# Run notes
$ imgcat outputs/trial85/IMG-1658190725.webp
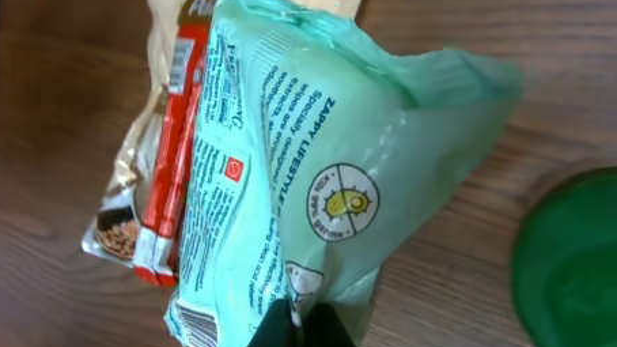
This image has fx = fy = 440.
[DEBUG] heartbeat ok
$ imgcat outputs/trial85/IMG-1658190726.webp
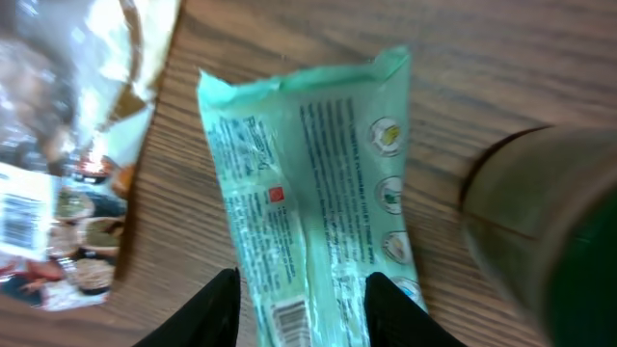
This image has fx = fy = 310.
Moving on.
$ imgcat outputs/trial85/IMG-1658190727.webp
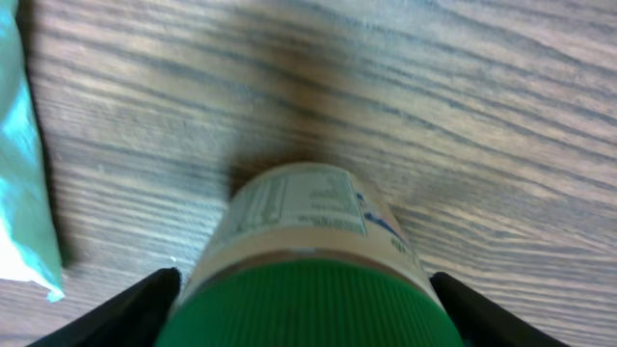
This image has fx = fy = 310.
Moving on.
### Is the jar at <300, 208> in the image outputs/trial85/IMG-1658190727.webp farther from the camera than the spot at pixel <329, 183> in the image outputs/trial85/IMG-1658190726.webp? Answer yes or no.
No.

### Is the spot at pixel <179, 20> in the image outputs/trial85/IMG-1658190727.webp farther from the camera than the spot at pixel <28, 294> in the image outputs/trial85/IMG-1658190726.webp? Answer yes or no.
No.

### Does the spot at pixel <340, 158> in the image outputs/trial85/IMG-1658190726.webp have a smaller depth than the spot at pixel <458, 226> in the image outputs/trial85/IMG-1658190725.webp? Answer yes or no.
Yes.

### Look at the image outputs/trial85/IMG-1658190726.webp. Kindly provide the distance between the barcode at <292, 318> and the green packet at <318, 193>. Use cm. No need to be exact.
Around 5 centimeters.

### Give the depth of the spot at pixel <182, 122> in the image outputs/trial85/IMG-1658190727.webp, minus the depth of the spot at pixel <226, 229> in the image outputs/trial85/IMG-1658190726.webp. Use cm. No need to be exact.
-3 centimeters.

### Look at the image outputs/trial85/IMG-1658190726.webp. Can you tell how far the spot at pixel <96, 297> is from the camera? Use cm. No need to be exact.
Around 14 centimeters.

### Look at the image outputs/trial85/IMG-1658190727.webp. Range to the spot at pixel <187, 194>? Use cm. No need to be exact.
Around 12 centimeters.

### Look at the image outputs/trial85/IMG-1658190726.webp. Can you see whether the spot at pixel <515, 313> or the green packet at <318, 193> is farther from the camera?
The spot at pixel <515, 313>.

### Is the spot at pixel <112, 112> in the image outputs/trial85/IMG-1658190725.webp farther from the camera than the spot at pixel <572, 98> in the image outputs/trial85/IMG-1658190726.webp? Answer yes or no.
Yes.

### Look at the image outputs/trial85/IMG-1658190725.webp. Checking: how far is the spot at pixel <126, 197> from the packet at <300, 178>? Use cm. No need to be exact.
Around 26 centimeters.

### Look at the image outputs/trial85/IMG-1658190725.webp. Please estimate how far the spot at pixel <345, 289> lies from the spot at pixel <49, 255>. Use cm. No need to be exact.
Around 38 centimeters.

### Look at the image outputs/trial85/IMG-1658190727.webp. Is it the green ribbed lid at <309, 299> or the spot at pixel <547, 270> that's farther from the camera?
The spot at pixel <547, 270>.

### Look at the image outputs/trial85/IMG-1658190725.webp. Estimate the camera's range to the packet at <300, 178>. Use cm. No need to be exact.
Around 8 centimeters.

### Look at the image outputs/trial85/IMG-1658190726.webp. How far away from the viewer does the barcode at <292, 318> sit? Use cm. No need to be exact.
Around 12 centimeters.

